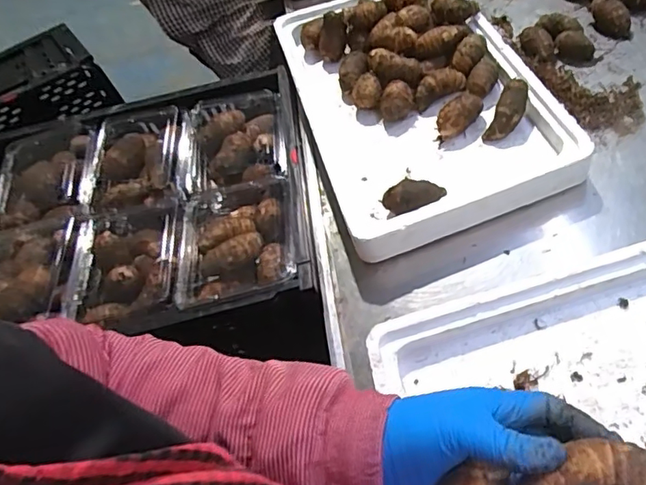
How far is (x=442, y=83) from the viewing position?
2.227ft

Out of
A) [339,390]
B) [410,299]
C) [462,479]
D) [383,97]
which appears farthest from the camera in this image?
[383,97]

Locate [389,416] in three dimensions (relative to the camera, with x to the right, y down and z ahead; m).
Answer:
(0.043, 0.104, 0.328)

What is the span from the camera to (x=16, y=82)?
149.9 centimetres

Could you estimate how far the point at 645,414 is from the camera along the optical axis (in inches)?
17.25

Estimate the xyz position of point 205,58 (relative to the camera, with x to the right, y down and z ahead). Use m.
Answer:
(-0.237, -0.384, 1.096)

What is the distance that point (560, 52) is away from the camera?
2.314 feet

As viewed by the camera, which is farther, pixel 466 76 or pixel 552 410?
pixel 466 76

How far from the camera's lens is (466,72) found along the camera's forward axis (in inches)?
27.31

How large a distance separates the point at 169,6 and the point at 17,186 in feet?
1.474

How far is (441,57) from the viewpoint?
702 millimetres

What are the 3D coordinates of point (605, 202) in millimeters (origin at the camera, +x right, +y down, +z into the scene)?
(334, -45, 565)

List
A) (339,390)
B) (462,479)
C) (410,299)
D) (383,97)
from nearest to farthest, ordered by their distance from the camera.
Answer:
(462,479)
(339,390)
(410,299)
(383,97)

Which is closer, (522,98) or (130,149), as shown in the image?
(522,98)

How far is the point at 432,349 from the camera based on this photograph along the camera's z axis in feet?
1.685

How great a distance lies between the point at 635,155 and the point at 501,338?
307 mm

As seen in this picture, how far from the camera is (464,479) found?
1.008 feet

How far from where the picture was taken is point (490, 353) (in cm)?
50.2

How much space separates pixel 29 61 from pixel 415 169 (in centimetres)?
134.5

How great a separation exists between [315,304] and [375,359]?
0.377ft

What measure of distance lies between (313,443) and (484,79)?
528 millimetres

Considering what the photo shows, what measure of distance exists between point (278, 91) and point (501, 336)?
1.640 ft
